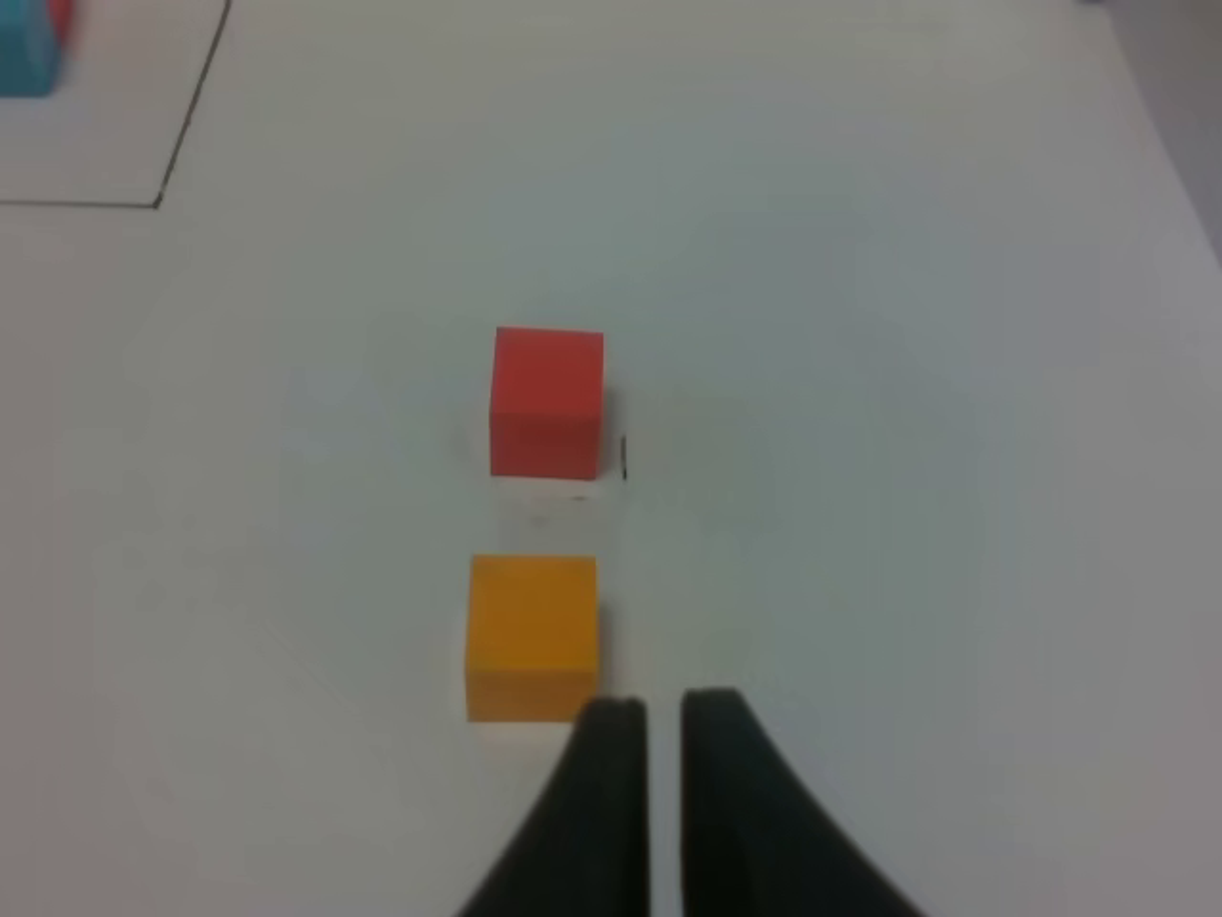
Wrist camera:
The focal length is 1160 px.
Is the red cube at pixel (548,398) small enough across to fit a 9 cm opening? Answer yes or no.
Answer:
Yes
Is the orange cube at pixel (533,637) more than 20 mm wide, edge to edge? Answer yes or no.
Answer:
Yes
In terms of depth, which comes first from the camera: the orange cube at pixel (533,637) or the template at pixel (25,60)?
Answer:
orange cube
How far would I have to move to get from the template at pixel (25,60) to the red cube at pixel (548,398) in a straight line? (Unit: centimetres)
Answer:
31.6
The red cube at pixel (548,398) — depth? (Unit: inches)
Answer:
16.2
